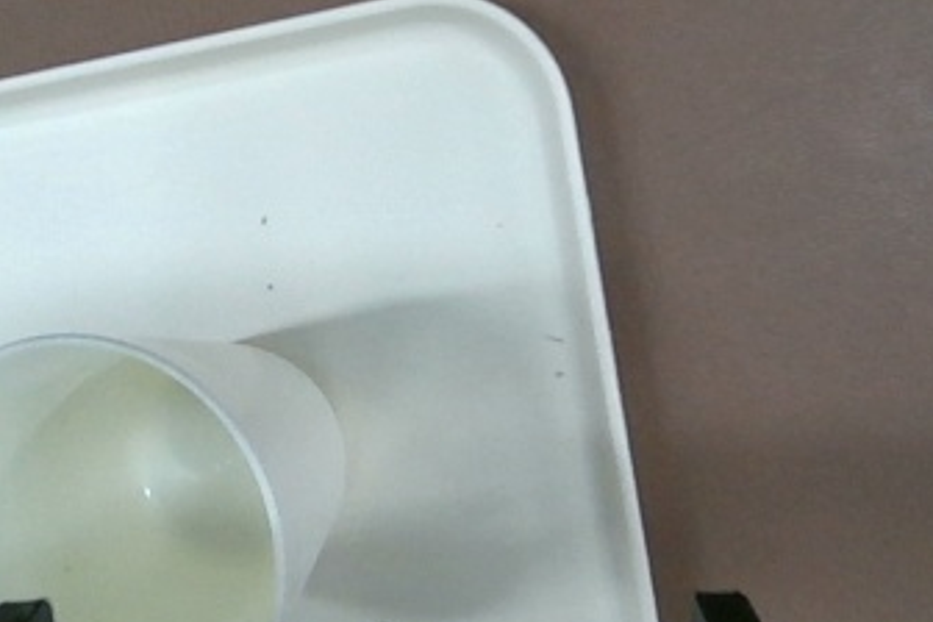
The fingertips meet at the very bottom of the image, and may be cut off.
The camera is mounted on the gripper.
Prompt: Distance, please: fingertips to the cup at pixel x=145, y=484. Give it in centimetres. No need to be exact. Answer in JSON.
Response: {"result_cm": 13}

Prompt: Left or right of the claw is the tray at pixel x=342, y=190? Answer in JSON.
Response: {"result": "left"}

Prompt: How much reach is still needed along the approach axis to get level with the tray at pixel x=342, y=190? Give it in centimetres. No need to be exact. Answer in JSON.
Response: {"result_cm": 11}

